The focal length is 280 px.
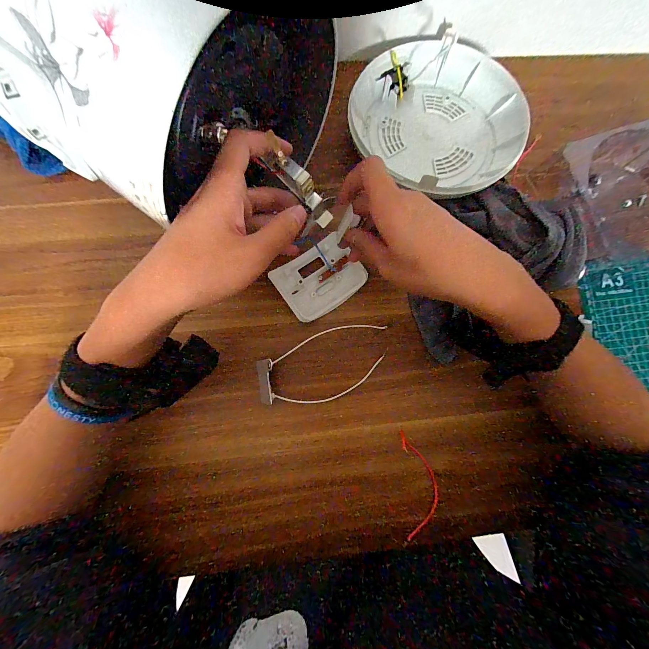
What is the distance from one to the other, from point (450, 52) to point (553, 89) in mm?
166

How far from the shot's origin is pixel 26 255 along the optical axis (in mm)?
326

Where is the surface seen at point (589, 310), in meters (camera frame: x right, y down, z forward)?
(0.336, -0.017, 0.356)

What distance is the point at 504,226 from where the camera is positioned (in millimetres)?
303

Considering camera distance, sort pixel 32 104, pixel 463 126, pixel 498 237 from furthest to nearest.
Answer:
pixel 463 126 → pixel 498 237 → pixel 32 104

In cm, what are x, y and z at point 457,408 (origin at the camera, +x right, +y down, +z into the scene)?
(14.5, 9.2, 30.6)

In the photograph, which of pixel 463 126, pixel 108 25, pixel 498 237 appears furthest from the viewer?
pixel 463 126

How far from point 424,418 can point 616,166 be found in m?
0.429

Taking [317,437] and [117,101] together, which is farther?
[317,437]

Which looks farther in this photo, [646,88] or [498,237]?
[646,88]

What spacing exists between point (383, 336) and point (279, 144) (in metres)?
0.217

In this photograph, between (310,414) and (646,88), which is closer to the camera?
(310,414)

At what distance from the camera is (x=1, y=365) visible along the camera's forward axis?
0.316 m

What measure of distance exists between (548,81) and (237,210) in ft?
1.620

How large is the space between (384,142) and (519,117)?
0.161 metres

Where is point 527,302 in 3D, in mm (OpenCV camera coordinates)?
(164, -18, 226)

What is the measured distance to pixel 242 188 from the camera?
0.196 meters

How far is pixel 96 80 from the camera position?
15.4 centimetres

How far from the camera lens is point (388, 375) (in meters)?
0.328

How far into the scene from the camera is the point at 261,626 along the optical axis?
0.211 meters

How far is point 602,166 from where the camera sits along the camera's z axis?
14.50 inches

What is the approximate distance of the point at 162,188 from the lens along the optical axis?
176mm

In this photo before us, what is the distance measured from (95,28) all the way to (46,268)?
0.954 ft
